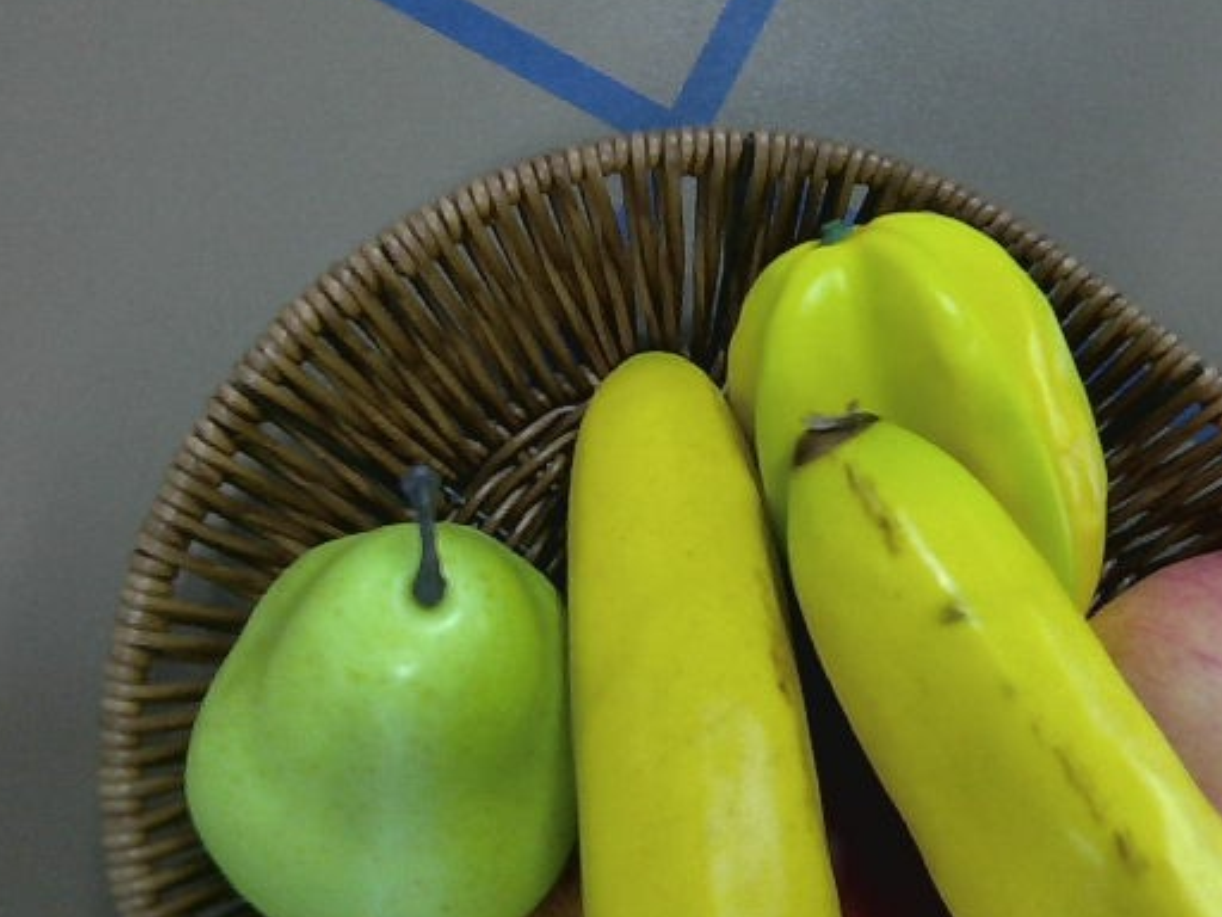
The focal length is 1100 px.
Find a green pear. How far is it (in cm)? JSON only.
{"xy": [383, 782], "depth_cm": 16.6}
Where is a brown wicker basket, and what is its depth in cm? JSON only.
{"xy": [452, 347], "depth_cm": 22.7}
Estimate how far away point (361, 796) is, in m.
0.167
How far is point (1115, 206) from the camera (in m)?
0.268
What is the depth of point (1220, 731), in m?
0.192
